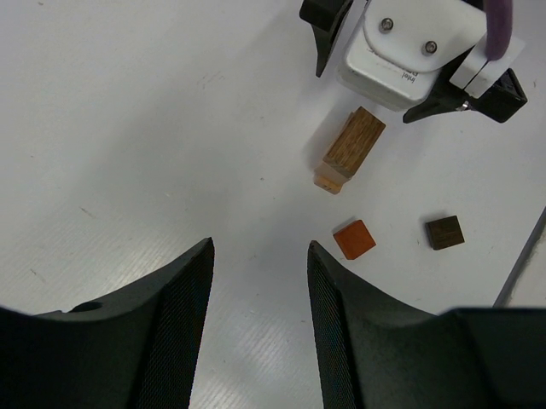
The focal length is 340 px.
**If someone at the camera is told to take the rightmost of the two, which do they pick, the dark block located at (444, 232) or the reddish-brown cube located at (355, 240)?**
The dark block

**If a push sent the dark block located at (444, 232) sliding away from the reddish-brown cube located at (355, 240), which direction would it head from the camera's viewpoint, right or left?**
Right

